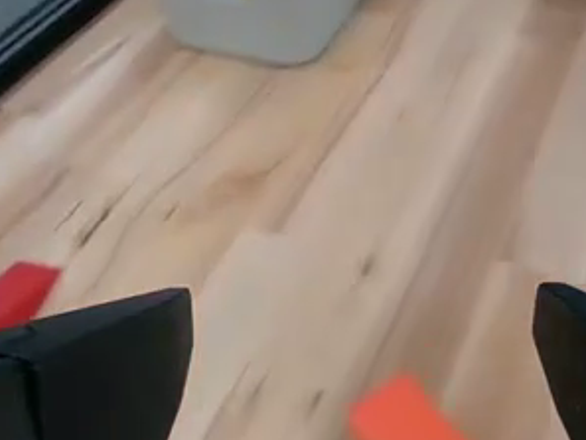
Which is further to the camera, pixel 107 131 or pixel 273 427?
pixel 107 131

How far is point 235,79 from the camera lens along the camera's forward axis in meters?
0.439

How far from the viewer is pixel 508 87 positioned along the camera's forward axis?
1.324 feet

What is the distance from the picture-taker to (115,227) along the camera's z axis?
364mm

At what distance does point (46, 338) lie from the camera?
73mm

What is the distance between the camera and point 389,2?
1.574ft

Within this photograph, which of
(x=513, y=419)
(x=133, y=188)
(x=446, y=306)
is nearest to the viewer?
(x=513, y=419)

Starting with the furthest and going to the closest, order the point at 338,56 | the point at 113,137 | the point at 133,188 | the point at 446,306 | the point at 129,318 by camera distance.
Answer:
1. the point at 338,56
2. the point at 113,137
3. the point at 133,188
4. the point at 446,306
5. the point at 129,318

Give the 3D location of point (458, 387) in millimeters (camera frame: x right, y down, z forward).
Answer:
(73, 74, 281)

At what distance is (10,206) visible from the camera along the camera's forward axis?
1.260 ft

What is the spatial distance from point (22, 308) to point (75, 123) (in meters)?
0.151

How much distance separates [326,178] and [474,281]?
0.104m

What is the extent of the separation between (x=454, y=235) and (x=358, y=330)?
7.5 centimetres

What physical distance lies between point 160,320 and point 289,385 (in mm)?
209

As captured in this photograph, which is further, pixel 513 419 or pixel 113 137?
pixel 113 137

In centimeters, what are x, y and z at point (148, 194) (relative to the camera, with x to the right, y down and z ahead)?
(-8.5, -1.5, 37.8)

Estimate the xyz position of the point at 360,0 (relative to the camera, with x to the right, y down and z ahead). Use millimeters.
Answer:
(51, -168, 485)

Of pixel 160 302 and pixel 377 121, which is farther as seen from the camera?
pixel 377 121

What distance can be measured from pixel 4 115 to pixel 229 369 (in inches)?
10.36

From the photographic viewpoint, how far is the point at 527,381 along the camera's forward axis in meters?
0.280

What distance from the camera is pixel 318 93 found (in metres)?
0.420

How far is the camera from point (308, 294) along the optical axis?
0.322 metres

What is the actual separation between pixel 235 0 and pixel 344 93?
92 mm
